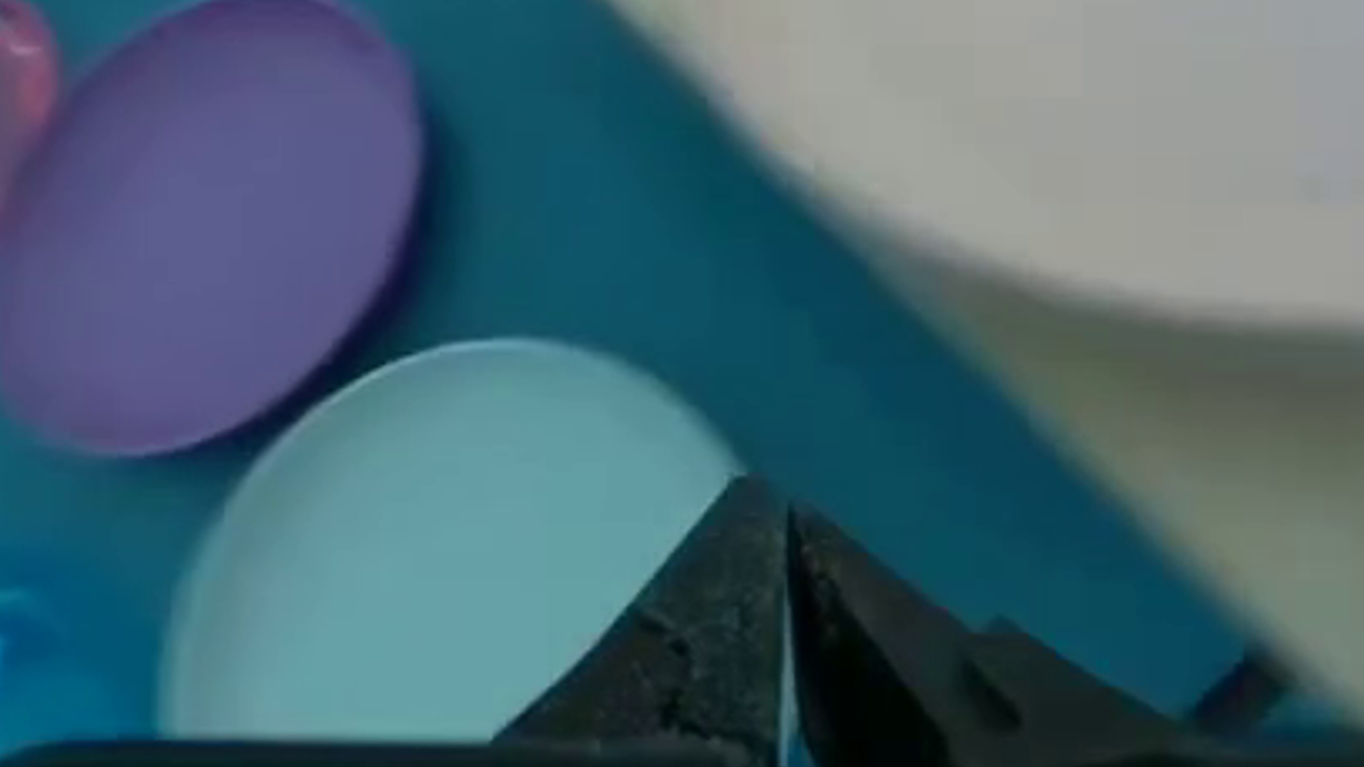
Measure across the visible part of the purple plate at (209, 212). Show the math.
Actual size ≈ 19.4 cm
Edges: (58, 443), (346, 11)
Size in pixels = √((346 − 58)² + (443 − 11)²) = 519 px
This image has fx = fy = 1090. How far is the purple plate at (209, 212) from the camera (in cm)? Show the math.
Depth = focal length × actual size ÷ size in pixels = 1090 × 19.4 ÷ 519 = 40.7 cm
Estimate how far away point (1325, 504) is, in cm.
16.5
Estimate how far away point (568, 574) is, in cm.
33.7
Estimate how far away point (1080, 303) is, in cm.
13.8
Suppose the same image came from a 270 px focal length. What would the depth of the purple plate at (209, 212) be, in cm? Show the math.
Depth = focal length × actual size ÷ size in pixels = 270 × 19.4 ÷ 519 = 10.1 cm
